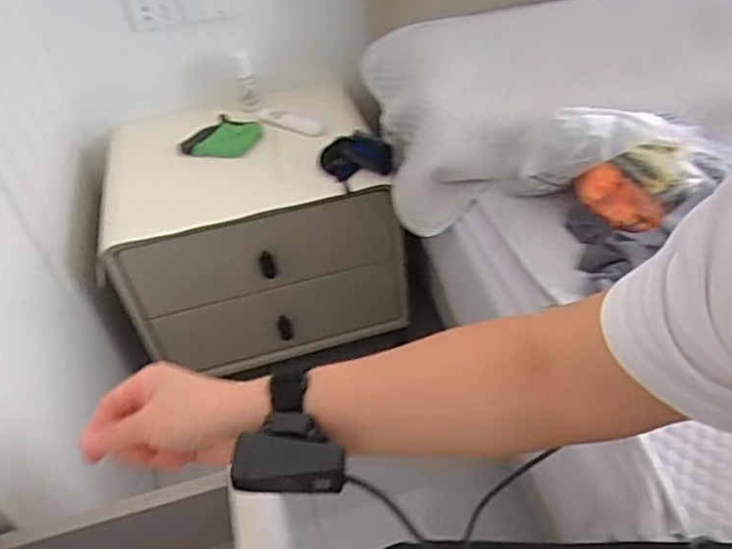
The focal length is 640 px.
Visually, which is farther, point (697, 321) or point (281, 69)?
point (281, 69)

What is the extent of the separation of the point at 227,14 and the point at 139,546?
2.970 feet

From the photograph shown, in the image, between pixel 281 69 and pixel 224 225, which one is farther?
pixel 281 69

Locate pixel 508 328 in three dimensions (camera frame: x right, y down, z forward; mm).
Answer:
(93, 35, 412)

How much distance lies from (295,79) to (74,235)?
0.580 metres

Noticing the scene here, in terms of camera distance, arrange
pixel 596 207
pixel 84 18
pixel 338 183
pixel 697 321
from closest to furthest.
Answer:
1. pixel 697 321
2. pixel 596 207
3. pixel 338 183
4. pixel 84 18

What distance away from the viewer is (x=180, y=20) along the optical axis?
119.7cm

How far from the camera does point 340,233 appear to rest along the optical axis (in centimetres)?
109.8

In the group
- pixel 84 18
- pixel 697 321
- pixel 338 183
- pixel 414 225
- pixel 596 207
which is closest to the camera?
pixel 697 321

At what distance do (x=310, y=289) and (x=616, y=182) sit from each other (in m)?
0.580

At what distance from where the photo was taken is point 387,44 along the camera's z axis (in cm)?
111.5

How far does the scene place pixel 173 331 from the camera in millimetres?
1140

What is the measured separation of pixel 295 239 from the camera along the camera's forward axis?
3.526 ft

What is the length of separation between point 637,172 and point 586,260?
0.400 feet

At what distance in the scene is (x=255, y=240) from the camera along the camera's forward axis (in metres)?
1.049

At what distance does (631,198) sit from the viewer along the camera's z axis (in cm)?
77.4

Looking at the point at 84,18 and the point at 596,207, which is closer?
the point at 596,207

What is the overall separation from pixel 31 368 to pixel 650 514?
75.6 cm

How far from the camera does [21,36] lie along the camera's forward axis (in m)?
1.196

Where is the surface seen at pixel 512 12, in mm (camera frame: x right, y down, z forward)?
(253, -453, 1089)

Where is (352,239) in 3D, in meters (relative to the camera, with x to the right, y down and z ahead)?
(-0.023, -0.062, 1.115)

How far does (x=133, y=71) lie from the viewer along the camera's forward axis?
127.9 centimetres

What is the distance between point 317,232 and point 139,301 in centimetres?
32.4
